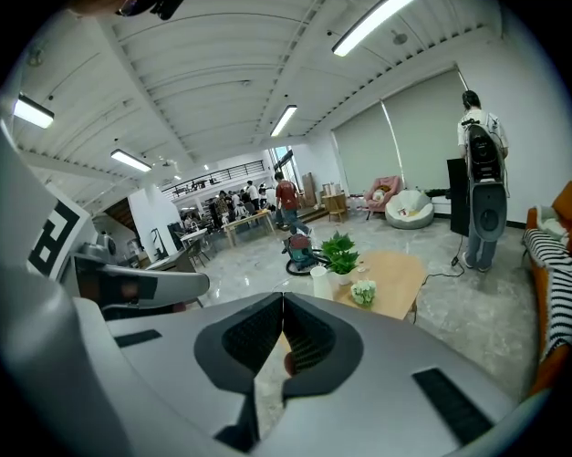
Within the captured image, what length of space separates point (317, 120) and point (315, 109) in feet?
2.261

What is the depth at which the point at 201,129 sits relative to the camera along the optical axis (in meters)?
2.156

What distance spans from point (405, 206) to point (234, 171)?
5318mm

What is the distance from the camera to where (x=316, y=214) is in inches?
172.21

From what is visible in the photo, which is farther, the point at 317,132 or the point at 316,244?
the point at 317,132

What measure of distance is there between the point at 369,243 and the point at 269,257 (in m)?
1.778

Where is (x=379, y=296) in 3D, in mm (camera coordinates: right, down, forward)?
(504, 368, 627)

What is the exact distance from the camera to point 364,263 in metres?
0.936

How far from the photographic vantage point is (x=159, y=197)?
131.78 inches

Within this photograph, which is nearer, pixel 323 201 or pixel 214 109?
pixel 214 109

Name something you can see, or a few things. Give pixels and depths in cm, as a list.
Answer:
- vase (319, 281): 62.7 cm

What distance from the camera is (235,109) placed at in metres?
2.010

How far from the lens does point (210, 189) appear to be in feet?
15.032

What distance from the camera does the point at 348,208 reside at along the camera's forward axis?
12.329 feet

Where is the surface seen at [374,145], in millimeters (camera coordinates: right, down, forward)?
(2103, -1951, 2635)

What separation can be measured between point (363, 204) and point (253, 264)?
9.897ft

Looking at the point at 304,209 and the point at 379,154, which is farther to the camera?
the point at 304,209

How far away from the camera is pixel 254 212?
3.911 m
